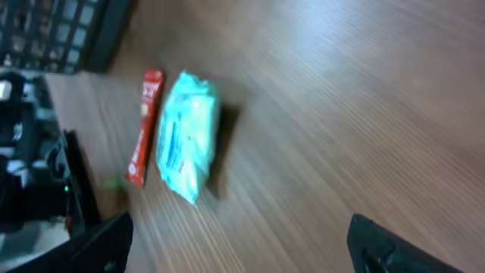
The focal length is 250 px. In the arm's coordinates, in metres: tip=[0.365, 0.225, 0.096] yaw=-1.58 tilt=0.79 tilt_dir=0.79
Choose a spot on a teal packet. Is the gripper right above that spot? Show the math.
Teal packet: at (189, 120)
Going straight down, the gripper lands at: (326, 193)
Offset right in the picture ≈ -0.126 m
Offset up in the picture ≈ 0.062 m
Picture right, in the arm's axes = (cos(yaw), sin(yaw)) = (cos(-1.58), sin(-1.58)) = (-0.009, -1.000)
Picture up, in the arm's axes = (-sin(yaw), cos(yaw)) = (1.000, -0.009)
Move = offset right · picture right + offset up · picture up = -0.126 · (-0.009, -1.000) + 0.062 · (1.000, -0.009) = (0.063, 0.125) m
Goal = tip + move = (0.365, 0.225) + (0.063, 0.125) = (0.428, 0.350) m
Distance to move = √(0.063² + 0.125²) = 0.140 m
Lined up (within 0.02 m)? 0.140 ≥ 0.02, so no
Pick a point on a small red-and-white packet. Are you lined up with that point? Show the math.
Small red-and-white packet: at (154, 76)
Going straight down, the gripper lands at: (326, 193)
Offset right in the picture ≈ -0.218 m
Offset up in the picture ≈ 0.131 m
Picture right, in the arm's axes = (cos(yaw), sin(yaw)) = (cos(-1.58), sin(-1.58)) = (-0.009, -1.000)
Picture up, in the arm's axes = (-sin(yaw), cos(yaw)) = (1.000, -0.009)
Move = offset right · picture right + offset up · picture up = -0.218 · (-0.009, -1.000) + 0.131 · (1.000, -0.009) = (0.133, 0.217) m
Goal = tip + move = (0.365, 0.225) + (0.133, 0.217) = (0.498, 0.442) m
Distance to move = √(0.133² + 0.217²) = 0.255 m
Lined up (within 0.02 m)? 0.255 ≥ 0.02, so no
